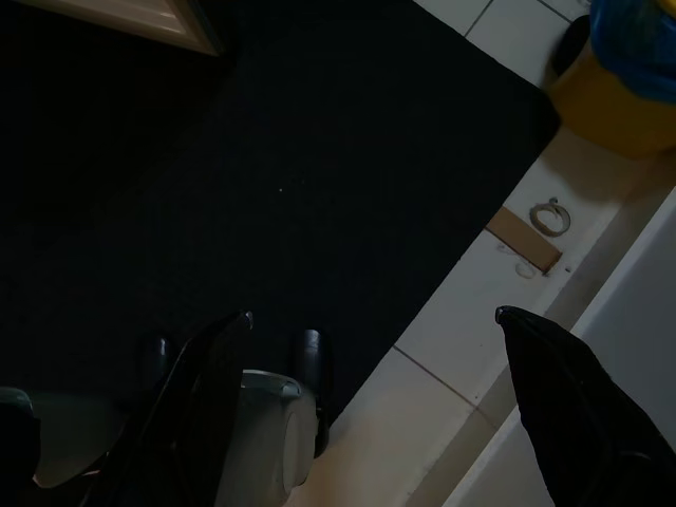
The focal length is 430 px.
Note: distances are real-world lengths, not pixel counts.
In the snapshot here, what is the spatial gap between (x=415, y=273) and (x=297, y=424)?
36.5 centimetres

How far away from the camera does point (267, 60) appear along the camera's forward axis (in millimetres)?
722

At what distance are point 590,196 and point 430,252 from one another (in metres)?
0.279

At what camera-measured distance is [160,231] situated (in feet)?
2.302

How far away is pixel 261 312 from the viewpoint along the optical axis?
688 mm

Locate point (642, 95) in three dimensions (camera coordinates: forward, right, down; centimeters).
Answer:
(51.0, 36.4, -18.0)

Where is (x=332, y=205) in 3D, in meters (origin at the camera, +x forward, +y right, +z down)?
(0.700, -0.009, -0.068)

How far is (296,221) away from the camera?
2.291 feet

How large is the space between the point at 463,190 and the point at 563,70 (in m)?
0.254

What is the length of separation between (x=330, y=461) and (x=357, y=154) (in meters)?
0.490

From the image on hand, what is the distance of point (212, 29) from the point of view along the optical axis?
61.4 centimetres

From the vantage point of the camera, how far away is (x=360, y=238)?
2.280 feet

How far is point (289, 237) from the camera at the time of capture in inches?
27.42

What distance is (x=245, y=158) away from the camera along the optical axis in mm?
708

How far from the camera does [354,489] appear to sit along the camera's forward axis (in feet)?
2.166

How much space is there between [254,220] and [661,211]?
23.14 inches

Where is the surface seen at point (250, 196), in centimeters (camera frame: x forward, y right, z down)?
(70.3, -14.2, -8.2)

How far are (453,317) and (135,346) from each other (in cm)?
51.3
